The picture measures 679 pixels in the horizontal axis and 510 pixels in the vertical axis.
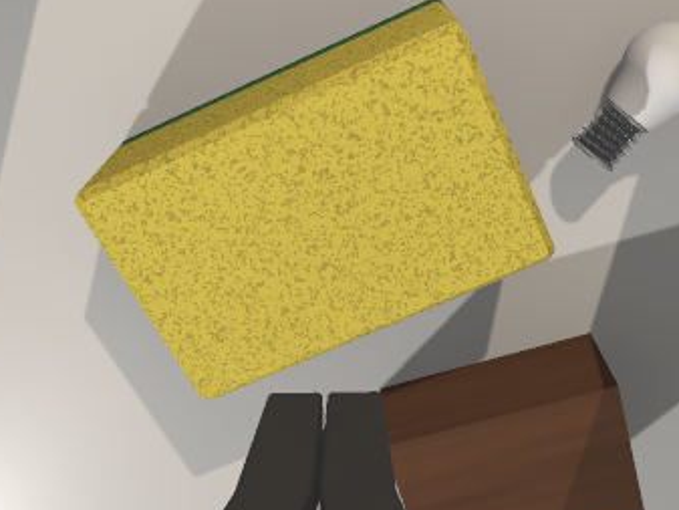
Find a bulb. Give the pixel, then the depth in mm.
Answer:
(651, 87), 180 mm

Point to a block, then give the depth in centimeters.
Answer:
(512, 450), 22.0 centimeters

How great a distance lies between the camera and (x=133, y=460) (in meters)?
0.26

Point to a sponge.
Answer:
(319, 202)

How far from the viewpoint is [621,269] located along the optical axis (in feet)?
0.74

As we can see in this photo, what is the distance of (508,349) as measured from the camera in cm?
23.7

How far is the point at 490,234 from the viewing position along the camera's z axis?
6.95 inches
